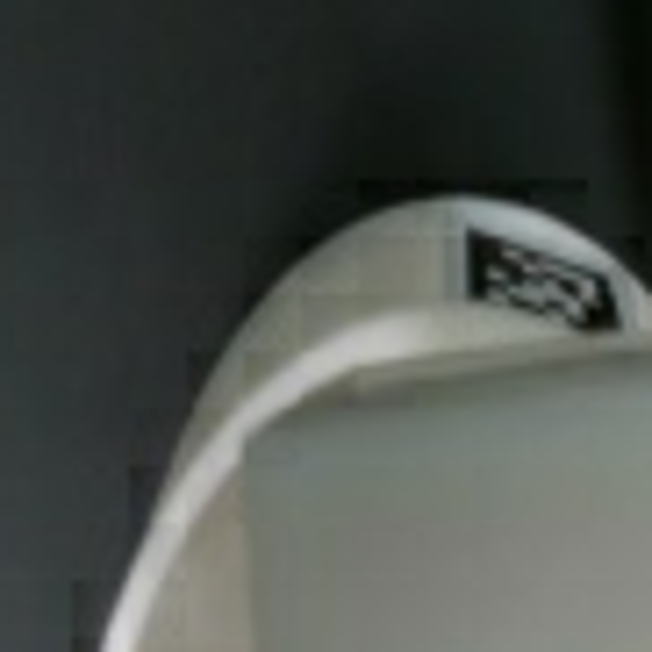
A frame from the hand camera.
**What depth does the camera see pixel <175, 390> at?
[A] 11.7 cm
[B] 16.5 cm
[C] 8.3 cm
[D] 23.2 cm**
[B] 16.5 cm

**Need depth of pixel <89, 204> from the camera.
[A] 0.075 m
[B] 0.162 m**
[B] 0.162 m

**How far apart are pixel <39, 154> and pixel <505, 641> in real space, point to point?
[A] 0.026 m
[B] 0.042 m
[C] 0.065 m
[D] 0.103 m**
[D] 0.103 m

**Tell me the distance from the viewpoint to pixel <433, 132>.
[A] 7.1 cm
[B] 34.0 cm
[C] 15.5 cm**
[C] 15.5 cm

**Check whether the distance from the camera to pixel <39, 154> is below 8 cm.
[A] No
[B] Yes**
[A] No

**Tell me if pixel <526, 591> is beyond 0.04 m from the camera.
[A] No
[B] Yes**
[B] Yes

